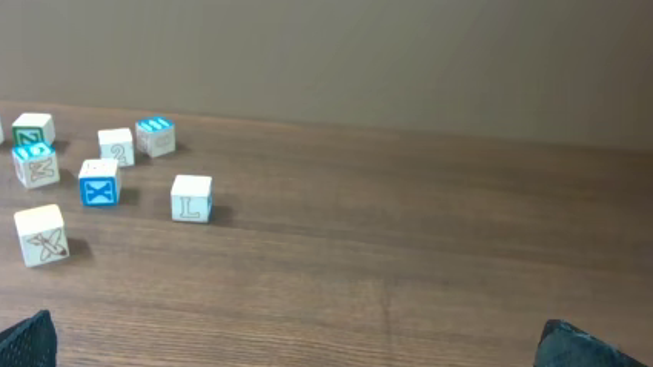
> If the pale cube at column 40, row 224 were exchanged with the blue-faced cube at column 194, row 186, would the pale cube at column 40, row 224 have to travel rightward in the camera's view?
Yes.
> What sign is the pale cube at column 40, row 224's horizontal offset from centre if rightward counts as positive, positive or negative?
Negative.
> Would panning the wrist camera slightly right bring the blue-faced cube at column 194, row 186 nearer the image centre?
No.
